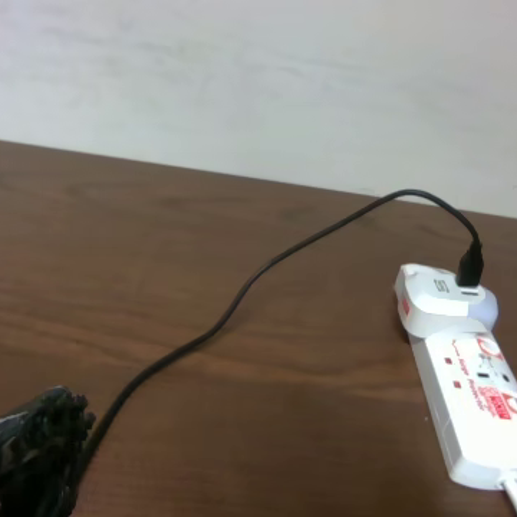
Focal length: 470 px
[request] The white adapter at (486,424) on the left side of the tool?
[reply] no
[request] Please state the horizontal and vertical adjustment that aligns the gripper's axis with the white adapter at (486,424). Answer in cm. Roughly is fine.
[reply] right: 11; down: 14
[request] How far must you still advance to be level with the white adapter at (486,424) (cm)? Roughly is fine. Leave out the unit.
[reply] 15
